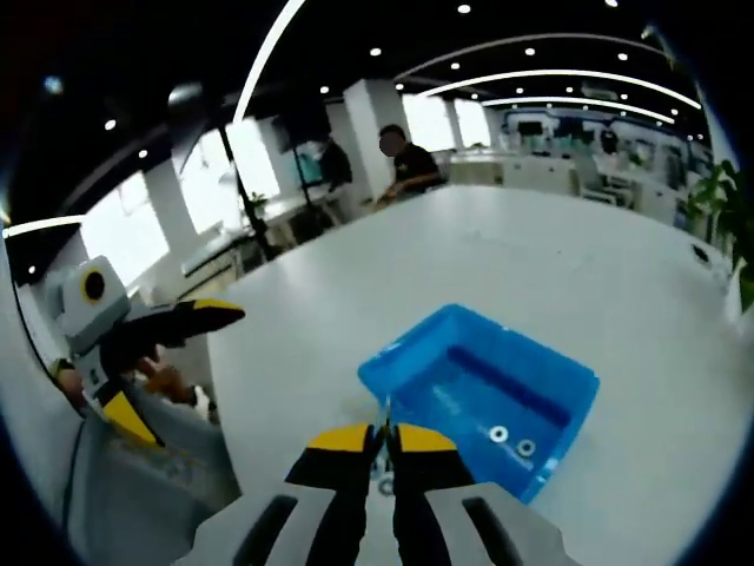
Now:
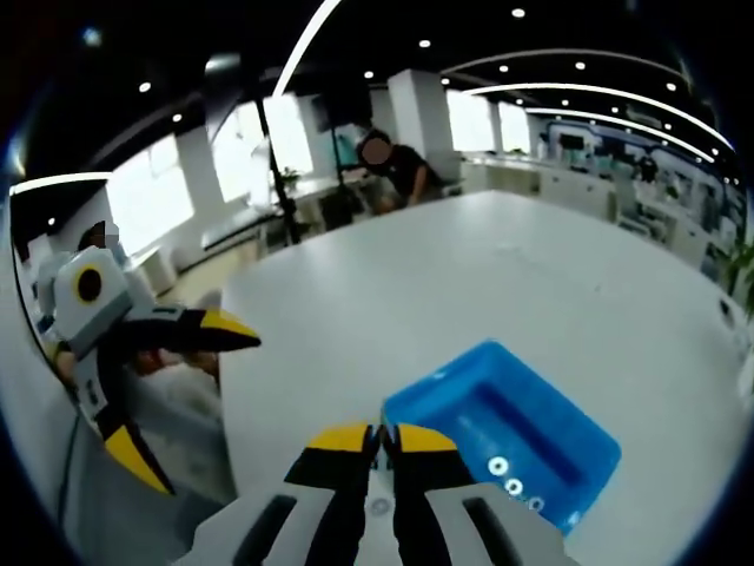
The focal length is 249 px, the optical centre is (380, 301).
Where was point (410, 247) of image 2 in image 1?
[377, 246]
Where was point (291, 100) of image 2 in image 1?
[252, 124]
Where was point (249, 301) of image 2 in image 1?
hidden
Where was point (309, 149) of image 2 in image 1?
[273, 171]
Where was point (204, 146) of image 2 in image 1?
[172, 180]
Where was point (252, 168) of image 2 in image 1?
[221, 195]
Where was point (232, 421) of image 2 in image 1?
[229, 421]
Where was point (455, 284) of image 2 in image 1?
[421, 271]
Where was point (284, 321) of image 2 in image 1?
[267, 327]
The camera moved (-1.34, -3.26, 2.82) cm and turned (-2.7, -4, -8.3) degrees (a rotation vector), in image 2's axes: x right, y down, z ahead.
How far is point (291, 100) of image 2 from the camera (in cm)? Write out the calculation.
Same point in image 1: (252, 124)
Lens distortion: too large to triangulate
Depth ≈ 283.8 cm
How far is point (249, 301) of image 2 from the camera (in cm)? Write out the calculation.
Same point in image 1: hidden, so can't triangulate
Depth ≈ 46.9 cm
